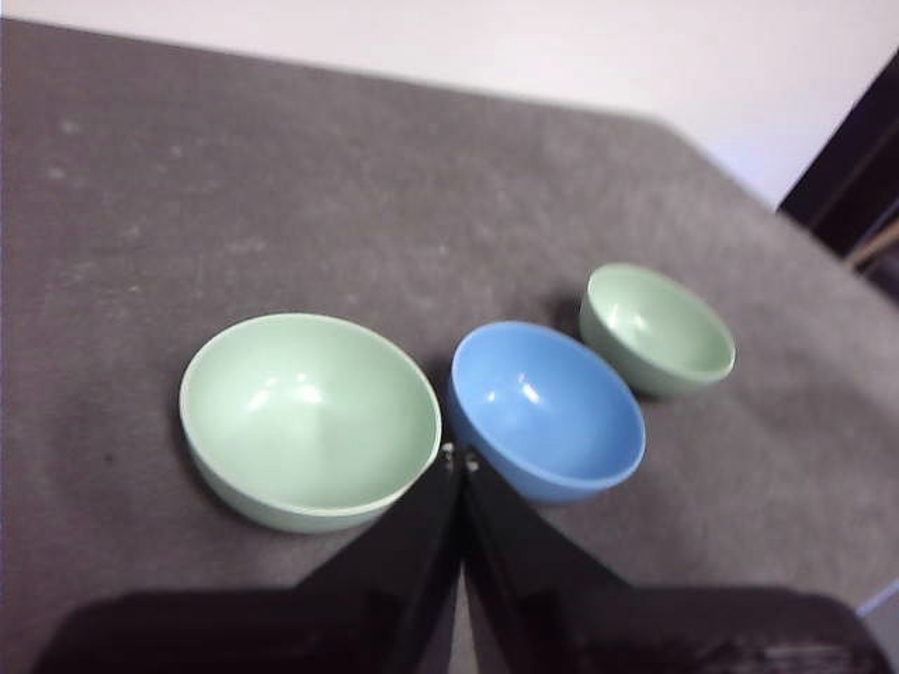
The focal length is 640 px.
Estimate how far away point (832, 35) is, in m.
1.201
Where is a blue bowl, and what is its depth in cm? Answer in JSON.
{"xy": [551, 414], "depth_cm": 47.3}
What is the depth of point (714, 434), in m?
0.548
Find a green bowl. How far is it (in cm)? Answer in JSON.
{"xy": [311, 420], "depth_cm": 39.8}
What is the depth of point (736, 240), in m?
0.895
